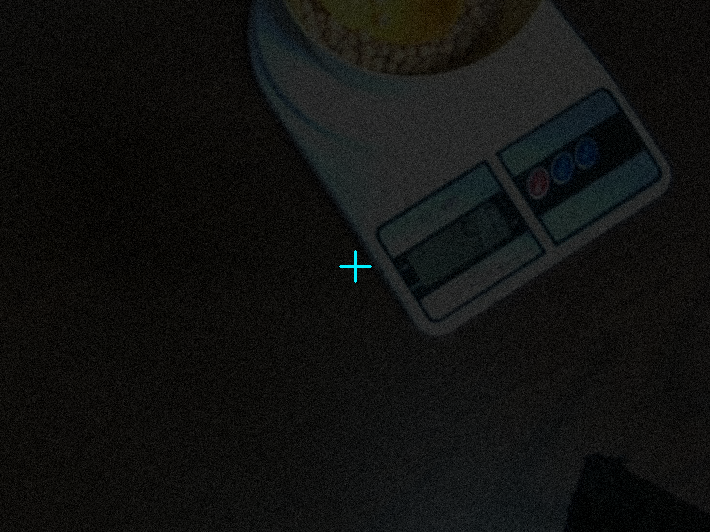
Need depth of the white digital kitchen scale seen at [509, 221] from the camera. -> approx. 323 mm
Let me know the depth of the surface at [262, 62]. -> approx. 317 mm
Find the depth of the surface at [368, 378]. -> approx. 320 mm
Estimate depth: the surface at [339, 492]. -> approx. 308 mm
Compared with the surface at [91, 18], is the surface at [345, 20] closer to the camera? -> yep
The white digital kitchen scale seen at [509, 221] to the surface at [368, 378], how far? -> approx. 105 mm
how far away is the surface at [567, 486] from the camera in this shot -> approx. 317 mm
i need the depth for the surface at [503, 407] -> approx. 322 mm
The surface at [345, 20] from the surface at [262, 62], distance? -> approx. 49 mm
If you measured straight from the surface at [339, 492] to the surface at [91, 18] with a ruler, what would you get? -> approx. 295 mm
